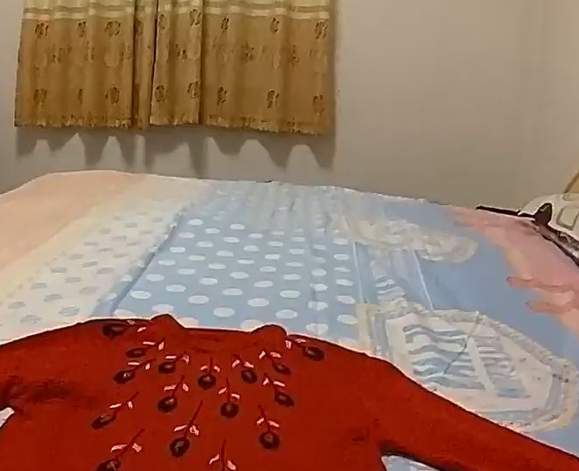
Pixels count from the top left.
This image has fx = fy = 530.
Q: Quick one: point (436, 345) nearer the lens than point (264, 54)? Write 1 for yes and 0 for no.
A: 1
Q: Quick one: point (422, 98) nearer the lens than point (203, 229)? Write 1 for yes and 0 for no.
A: 0
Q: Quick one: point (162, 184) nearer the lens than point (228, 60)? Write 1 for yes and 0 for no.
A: 1
